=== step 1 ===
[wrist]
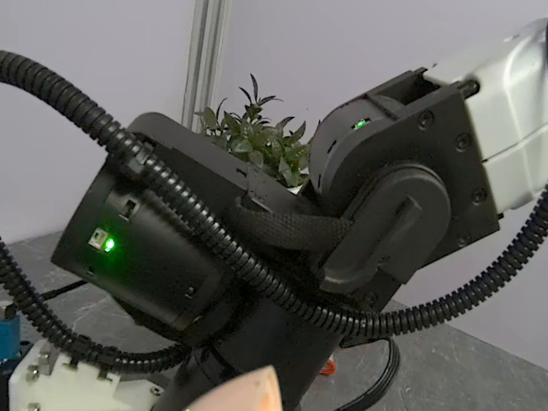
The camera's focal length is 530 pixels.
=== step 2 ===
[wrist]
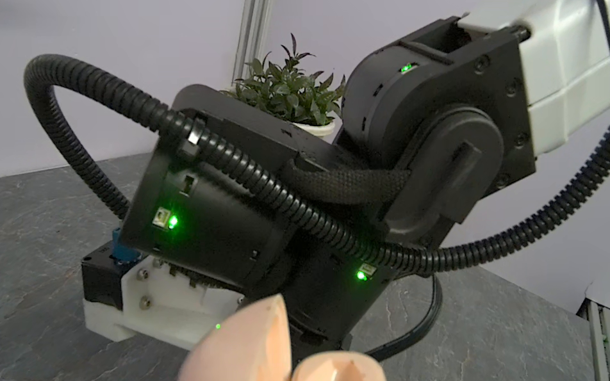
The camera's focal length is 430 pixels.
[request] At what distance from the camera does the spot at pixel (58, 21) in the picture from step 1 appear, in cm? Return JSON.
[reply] {"value_cm": 67.7}
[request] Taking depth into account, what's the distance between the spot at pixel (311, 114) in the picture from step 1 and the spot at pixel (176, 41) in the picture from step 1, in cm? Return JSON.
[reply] {"value_cm": 22.5}
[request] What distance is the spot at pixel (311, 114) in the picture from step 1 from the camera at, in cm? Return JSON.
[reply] {"value_cm": 82.7}
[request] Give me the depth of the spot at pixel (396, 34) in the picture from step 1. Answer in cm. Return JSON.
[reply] {"value_cm": 74.6}
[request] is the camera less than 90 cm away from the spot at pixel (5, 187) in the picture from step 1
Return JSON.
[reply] {"value": true}
